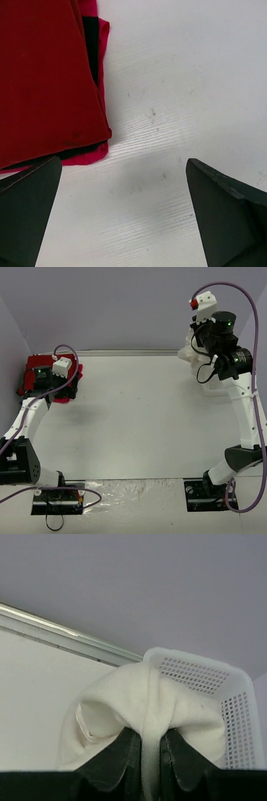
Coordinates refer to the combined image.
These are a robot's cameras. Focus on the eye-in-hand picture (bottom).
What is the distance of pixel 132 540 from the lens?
465 millimetres

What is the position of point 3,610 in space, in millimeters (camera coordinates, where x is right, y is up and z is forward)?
(-274, 120, 640)

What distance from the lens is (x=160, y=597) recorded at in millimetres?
558

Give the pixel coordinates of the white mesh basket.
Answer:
(235, 704)

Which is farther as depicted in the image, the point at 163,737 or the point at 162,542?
the point at 162,542

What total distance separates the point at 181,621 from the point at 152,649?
0.279 ft

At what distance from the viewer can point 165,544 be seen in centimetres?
46.1

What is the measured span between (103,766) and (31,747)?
0.50 m

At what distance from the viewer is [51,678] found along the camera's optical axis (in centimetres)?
61.4

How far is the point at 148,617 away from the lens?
61.1 centimetres

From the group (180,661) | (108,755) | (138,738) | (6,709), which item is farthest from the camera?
(180,661)

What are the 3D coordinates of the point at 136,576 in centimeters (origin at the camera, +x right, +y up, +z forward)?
(0.7, 16.0, 52.4)

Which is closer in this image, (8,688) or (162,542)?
(162,542)

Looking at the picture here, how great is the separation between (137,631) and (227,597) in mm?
208

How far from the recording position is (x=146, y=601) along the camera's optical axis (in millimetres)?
572

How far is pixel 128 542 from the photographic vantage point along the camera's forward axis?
47.0 cm

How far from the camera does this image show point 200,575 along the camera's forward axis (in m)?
0.50

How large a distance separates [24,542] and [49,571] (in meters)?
0.06

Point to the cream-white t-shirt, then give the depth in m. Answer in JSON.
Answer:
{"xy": [146, 704], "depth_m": 0.122}
